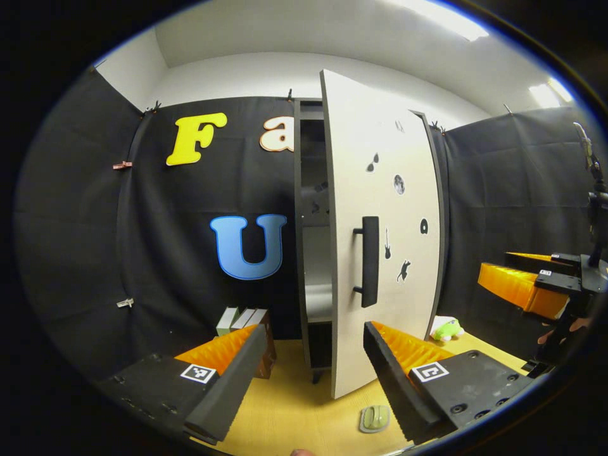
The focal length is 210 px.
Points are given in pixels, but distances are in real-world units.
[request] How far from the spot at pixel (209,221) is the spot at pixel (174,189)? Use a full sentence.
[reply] The spot at pixel (174,189) and the spot at pixel (209,221) are 24.2 centimeters apart.
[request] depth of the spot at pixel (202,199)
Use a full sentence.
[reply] Relative to the camera, the spot at pixel (202,199) sits at a depth of 79.7 centimeters.
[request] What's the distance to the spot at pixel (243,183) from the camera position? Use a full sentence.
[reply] The distance between the lens and the spot at pixel (243,183) is 84.5 centimeters.
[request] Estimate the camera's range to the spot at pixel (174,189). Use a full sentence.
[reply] The spot at pixel (174,189) appears at a camera distance of 75.6 centimeters.
